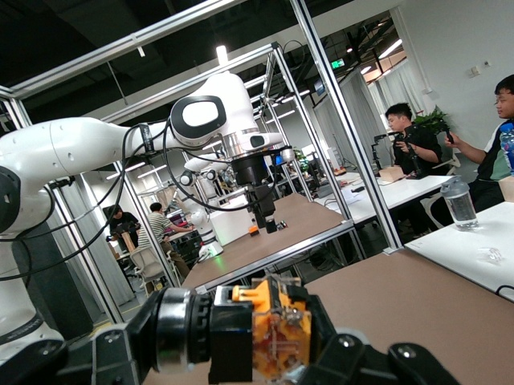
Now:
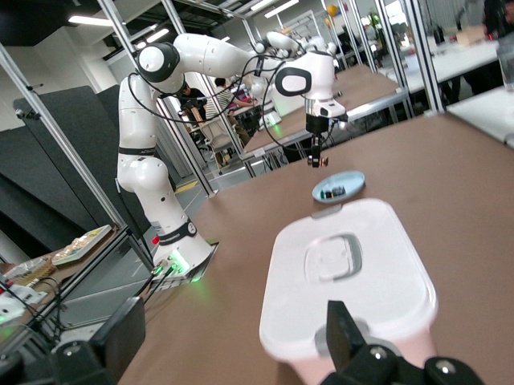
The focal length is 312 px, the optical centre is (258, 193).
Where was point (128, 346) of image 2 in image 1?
on the gripper
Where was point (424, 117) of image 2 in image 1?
[384, 254]
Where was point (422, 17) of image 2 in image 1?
[368, 159]
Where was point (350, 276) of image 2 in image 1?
out of view
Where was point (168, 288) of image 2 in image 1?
out of view
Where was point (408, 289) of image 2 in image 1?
out of view
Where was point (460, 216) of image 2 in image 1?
out of view
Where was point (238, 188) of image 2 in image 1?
hidden
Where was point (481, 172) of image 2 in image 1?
[500, 341]
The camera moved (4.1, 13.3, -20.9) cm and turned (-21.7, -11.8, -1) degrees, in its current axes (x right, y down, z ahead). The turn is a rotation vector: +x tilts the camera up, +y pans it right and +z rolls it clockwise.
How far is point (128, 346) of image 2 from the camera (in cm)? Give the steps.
In image 1: it moves with the camera, so can't triangulate
Depth ~ 13.0 cm
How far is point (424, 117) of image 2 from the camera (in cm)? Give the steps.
In image 1: (384, 254)
Lens distortion: small
Without the rotation = (384, 254) rotated by (21.7, 11.8, 1) degrees = (467, 137)
Shift in x = 467 - 424 = 43 px
Pixels from centre = 467 - 258 = 209 px
Depth = (focal length * move right - pixels from centre * move ahead) / shift = (312 * 4.1 - 209 * (-20.9)) / 43 = (1279.2 - (-4368.1)) / 43 = 5647.3 / 43 = 131.3 cm
